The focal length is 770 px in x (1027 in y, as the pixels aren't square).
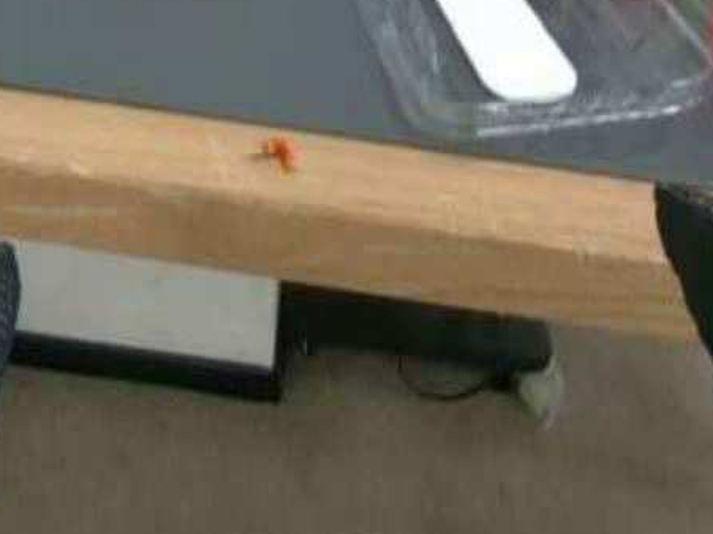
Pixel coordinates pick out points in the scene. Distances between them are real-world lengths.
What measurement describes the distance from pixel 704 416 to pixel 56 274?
1.030m

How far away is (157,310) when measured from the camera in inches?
44.76

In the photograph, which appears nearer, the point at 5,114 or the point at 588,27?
the point at 5,114

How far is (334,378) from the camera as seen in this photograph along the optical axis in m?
1.243

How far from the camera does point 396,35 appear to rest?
0.279 metres

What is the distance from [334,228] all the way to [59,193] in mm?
81

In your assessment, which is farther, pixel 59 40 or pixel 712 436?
pixel 712 436

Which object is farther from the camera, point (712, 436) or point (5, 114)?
point (712, 436)

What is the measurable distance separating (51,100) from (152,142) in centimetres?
4.0

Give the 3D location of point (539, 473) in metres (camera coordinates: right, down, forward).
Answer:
(0.260, 0.222, 1.189)

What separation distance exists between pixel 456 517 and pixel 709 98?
2.931 feet

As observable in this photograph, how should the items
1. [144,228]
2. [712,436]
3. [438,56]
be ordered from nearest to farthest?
[144,228] < [438,56] < [712,436]

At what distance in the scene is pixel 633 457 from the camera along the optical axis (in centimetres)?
124.3

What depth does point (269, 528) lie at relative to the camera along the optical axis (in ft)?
3.424

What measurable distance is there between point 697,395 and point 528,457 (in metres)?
0.351

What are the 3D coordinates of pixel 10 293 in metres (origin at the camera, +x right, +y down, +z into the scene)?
(-0.051, 0.003, 0.110)

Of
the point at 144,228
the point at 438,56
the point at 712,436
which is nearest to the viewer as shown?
the point at 144,228

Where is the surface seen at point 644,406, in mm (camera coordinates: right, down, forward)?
(454, 165, 1323)

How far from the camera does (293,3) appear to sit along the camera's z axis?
0.993 ft

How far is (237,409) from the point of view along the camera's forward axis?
1162mm

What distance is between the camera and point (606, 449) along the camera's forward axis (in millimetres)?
1242

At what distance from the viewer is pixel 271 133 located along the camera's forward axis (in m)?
0.241

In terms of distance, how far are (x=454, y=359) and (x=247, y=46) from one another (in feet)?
3.382
